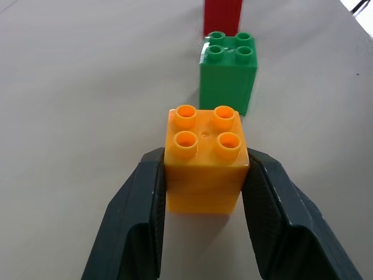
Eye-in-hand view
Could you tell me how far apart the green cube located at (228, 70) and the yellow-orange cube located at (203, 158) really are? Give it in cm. 6.7 centimeters
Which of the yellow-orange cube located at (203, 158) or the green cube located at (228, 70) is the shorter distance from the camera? the yellow-orange cube
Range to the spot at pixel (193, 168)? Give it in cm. 8.2 centimeters
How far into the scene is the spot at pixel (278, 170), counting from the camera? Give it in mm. 74 millimeters
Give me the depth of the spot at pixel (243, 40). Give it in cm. 13.6 centimeters
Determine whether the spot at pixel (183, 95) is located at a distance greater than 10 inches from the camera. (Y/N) N
